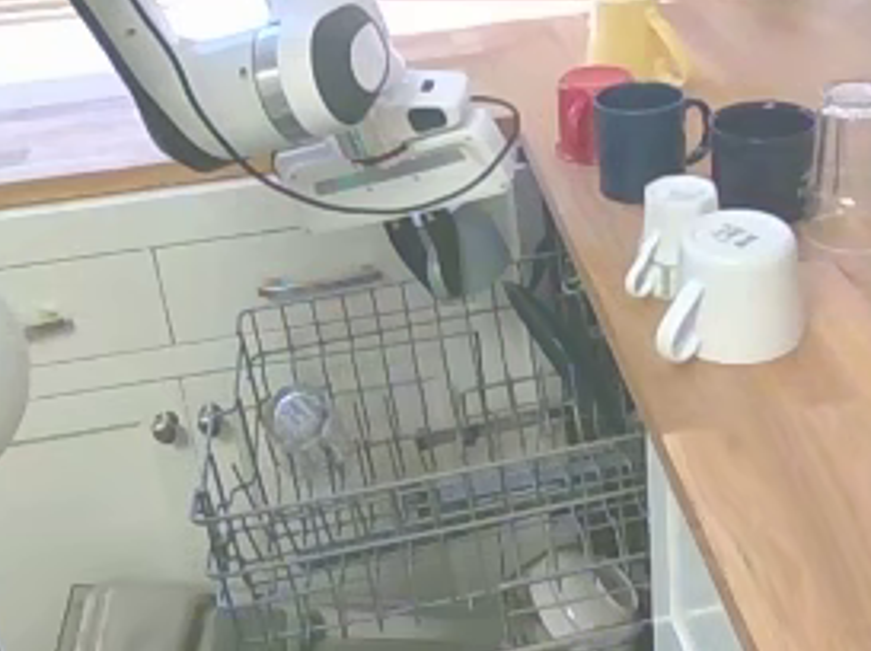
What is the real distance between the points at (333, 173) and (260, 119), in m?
0.173
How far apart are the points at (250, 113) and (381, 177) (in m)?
0.184
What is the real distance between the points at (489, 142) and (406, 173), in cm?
8.0
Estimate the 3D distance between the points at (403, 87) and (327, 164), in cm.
10.3
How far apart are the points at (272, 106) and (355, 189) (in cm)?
18.8
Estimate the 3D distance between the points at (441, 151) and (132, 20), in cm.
29.9
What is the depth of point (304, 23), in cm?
92.8
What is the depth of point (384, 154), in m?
1.063
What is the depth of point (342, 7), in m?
0.949
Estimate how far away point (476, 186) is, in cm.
108.2
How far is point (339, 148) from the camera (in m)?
1.052
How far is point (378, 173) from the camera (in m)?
1.090
